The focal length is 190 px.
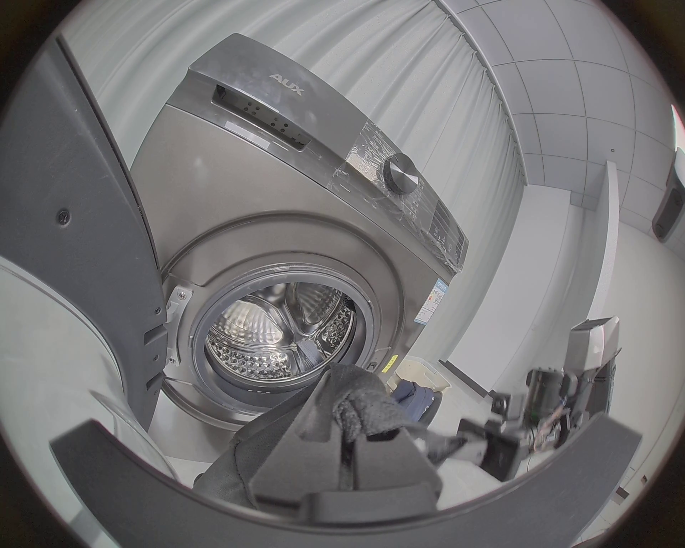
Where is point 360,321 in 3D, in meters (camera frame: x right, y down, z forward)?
(0.034, 0.091, 0.339)

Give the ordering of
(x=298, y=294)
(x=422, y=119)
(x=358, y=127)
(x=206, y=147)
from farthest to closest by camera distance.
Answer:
(x=422, y=119)
(x=298, y=294)
(x=358, y=127)
(x=206, y=147)

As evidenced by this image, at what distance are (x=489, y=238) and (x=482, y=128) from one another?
103.0 centimetres

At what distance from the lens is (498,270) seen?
189.7 centimetres

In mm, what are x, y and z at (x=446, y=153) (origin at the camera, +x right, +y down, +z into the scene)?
(650, -751, 934)

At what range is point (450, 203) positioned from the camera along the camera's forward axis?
3.555 ft

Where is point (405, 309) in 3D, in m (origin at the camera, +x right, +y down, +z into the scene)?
(0.127, 0.074, 0.361)

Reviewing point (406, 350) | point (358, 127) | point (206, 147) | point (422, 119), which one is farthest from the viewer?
point (422, 119)

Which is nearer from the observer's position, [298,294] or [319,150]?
[319,150]

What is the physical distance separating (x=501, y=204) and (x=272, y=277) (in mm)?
2298

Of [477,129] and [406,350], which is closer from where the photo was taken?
[406,350]

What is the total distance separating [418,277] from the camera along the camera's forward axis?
34.3 cm

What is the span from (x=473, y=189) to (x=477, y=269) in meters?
0.800

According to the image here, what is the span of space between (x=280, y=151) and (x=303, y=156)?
27 mm

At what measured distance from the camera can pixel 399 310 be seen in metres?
0.360

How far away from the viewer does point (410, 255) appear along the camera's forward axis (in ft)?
1.016

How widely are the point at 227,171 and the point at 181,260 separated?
0.113 meters

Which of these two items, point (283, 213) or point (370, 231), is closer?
point (283, 213)

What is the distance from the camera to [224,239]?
18.8 cm

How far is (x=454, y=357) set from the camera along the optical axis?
78.36 inches

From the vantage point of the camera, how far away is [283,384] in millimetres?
381

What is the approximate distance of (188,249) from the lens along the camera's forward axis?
0.560ft

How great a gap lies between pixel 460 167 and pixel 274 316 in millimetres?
1413
